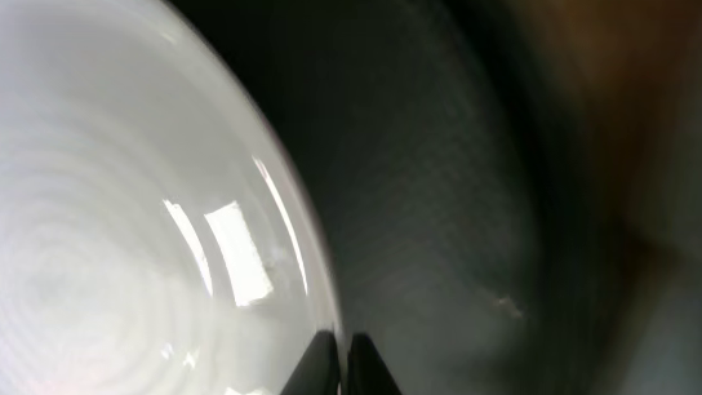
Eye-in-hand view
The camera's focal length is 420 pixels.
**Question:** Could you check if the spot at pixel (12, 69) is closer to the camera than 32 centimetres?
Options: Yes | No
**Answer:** Yes

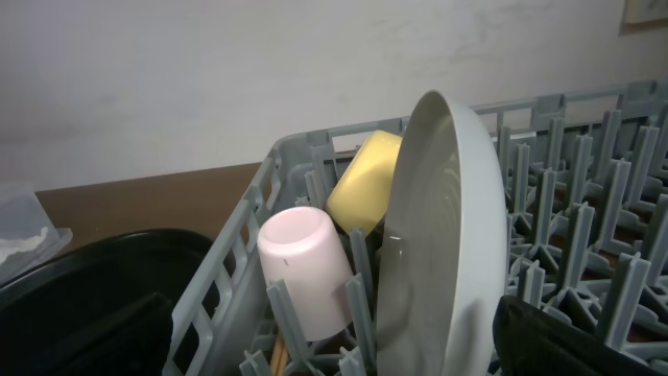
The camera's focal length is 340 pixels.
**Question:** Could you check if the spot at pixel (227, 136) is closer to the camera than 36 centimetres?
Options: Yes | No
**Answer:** No

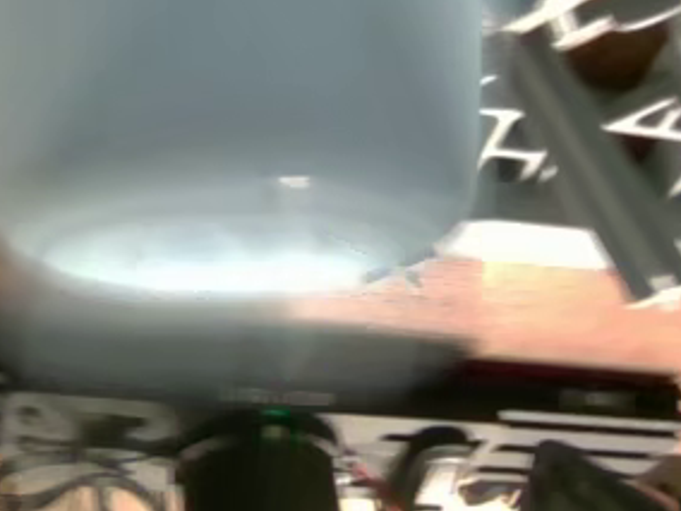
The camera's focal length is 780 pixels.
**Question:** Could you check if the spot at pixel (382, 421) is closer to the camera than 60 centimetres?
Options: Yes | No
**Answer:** Yes

